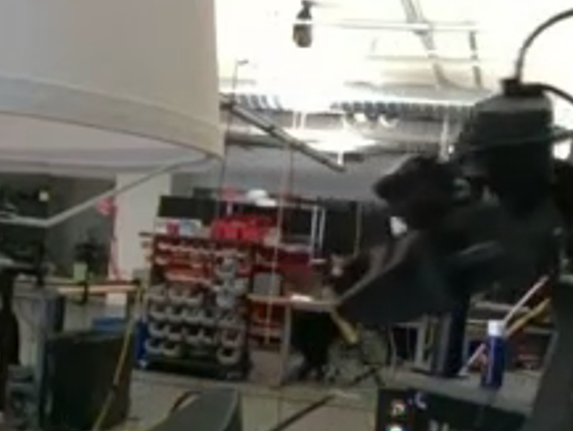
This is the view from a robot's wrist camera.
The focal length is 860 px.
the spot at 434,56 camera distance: 551 centimetres
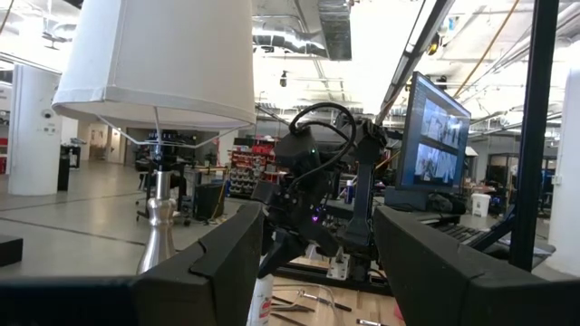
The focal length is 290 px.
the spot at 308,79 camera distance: 547 centimetres
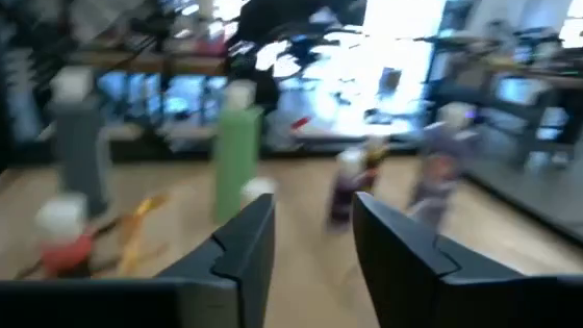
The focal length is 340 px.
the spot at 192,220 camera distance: 41 centimetres
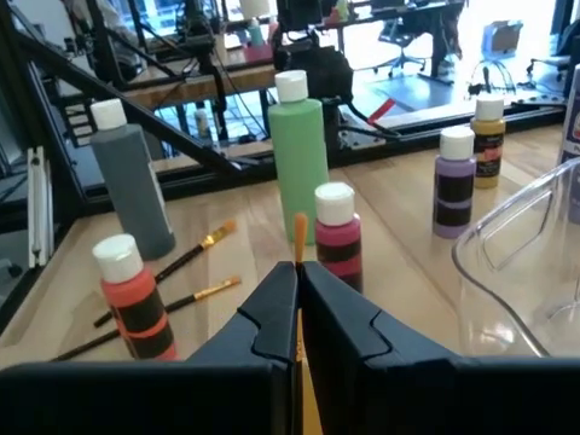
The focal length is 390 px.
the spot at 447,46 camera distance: 361 centimetres
